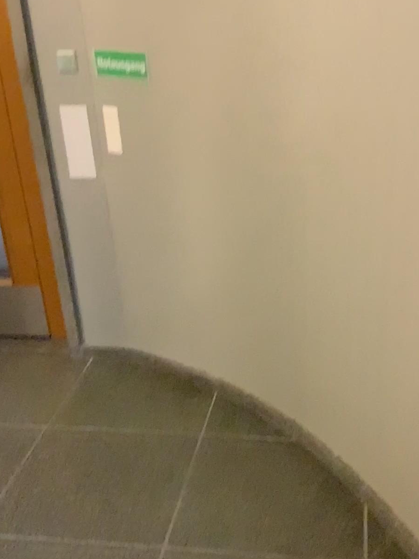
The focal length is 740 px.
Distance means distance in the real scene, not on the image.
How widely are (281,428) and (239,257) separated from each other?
78 centimetres

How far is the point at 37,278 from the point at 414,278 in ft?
7.70

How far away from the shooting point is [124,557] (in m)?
2.64

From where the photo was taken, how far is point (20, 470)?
124 inches

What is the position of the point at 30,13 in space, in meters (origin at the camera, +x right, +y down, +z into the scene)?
(-0.78, -1.16, 3.34)

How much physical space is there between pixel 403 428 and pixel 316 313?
0.58 metres

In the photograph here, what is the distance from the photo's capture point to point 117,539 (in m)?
2.72

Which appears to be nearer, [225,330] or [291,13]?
[291,13]

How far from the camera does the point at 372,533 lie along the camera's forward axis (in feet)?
8.66

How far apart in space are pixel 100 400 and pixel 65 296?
60 centimetres

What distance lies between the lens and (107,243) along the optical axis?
3.69 meters

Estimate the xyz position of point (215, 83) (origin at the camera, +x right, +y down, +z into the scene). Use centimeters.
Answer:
(2, -77, 293)

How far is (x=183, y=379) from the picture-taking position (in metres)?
3.70

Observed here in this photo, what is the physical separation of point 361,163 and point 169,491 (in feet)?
4.94

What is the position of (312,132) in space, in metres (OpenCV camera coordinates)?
(0.36, -0.51, 2.56)

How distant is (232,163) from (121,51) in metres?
0.71

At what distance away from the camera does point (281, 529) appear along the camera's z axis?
2.71 m

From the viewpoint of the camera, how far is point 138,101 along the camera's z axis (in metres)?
3.27

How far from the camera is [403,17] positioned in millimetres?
2023
